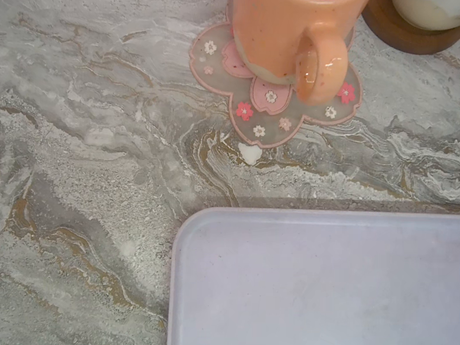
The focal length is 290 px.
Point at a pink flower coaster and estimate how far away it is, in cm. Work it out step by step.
Location: (269, 113)
Edges: (193, 42), (335, 125)
Span in pixels = √((335 − 193)² + (125 − 42)²) = 164 px
Actual span ≈ 14.3 cm
Depth = focal length × actual span ÷ span in pixels = 290 × 14.3 ÷ 164 = 25.3 cm
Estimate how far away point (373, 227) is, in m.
0.237
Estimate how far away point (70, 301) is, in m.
0.228
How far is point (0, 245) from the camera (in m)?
0.233
